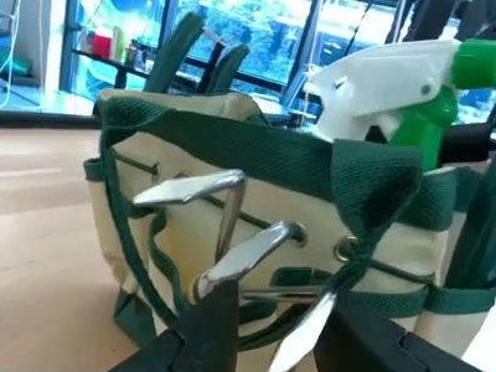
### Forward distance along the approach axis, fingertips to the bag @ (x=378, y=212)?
1.1 centimetres.

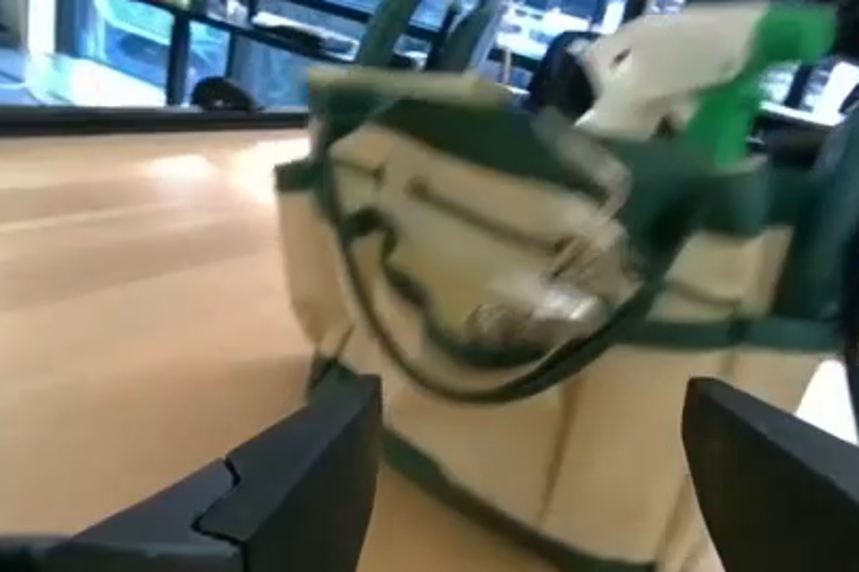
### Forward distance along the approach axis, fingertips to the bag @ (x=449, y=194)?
11.8 centimetres.

